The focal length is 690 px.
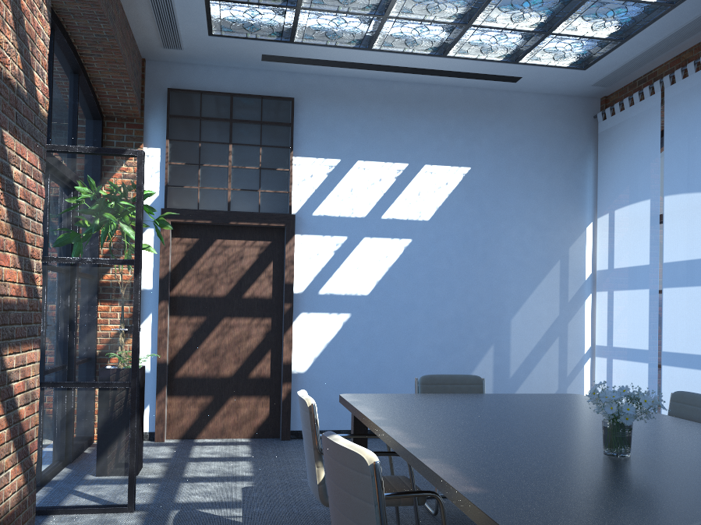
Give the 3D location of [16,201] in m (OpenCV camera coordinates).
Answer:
(-1.54, -0.28, 3.24)

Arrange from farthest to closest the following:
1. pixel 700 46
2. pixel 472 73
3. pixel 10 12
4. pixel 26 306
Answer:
pixel 472 73 > pixel 700 46 > pixel 26 306 > pixel 10 12

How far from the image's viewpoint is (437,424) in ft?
11.6

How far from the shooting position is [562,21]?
6218 mm

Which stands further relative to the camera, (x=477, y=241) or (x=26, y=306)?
(x=477, y=241)

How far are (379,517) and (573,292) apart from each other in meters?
6.41

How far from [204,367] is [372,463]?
5443 mm

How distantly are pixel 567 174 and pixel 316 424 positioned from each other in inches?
223

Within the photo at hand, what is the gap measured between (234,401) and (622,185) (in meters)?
4.84

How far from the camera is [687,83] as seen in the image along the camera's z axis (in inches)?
257

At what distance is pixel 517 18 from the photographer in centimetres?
620

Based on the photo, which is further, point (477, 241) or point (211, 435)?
point (477, 241)

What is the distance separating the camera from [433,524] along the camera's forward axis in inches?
175

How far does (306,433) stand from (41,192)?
187 centimetres

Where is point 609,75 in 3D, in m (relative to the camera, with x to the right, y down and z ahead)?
(2.79, -2.01, 7.50)

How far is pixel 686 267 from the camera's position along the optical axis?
6.39m

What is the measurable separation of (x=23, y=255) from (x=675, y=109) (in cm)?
595

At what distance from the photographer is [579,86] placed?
7.86 m

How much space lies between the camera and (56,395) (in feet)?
15.1

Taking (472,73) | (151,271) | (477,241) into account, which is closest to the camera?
(151,271)

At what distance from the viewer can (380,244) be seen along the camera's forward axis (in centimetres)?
772

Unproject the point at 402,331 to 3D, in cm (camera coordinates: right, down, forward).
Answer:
(59, 77, 770)

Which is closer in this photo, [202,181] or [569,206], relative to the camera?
[202,181]
